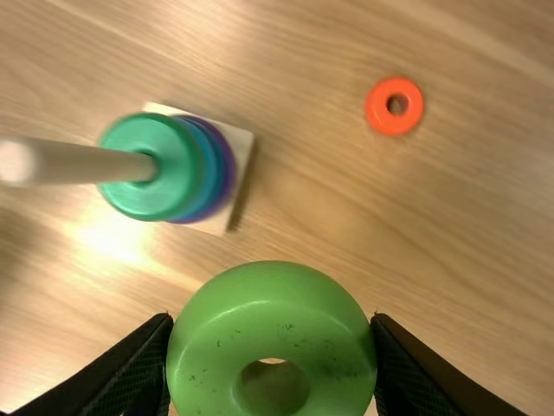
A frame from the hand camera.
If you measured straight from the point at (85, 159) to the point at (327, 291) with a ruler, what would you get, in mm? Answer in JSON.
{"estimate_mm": 90}
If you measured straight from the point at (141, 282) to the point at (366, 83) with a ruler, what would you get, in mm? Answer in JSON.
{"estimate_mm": 247}
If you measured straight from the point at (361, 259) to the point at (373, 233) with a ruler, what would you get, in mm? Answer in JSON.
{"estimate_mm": 24}
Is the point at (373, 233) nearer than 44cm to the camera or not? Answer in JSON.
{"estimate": true}
